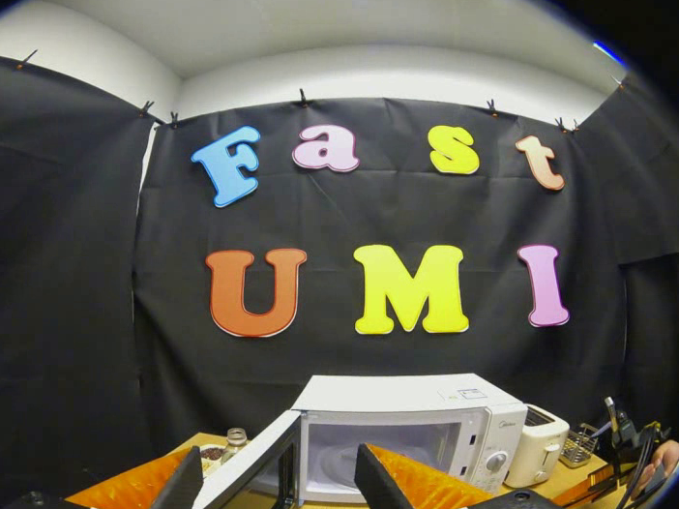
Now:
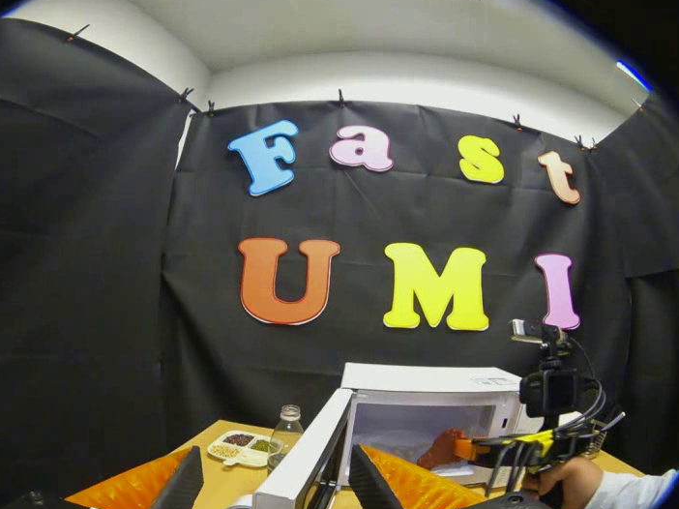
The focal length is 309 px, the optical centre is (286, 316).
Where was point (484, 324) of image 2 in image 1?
[463, 325]
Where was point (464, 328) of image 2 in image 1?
[442, 331]
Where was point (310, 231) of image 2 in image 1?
[277, 240]
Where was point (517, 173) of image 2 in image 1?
[494, 162]
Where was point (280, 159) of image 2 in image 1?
[243, 167]
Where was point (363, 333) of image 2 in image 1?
[335, 341]
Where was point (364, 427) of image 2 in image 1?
[320, 446]
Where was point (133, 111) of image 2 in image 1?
[93, 132]
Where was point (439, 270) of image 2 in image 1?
[412, 271]
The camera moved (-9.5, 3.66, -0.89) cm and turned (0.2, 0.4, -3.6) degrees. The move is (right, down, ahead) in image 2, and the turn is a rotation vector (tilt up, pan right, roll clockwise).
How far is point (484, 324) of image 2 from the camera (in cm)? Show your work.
Same point in image 1: (463, 325)
Lens distortion: too large to triangulate
Depth by eye: about 80.3 cm
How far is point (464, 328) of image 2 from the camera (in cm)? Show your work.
Same point in image 1: (442, 331)
Lens distortion: too large to triangulate
Depth by eye: about 81.5 cm
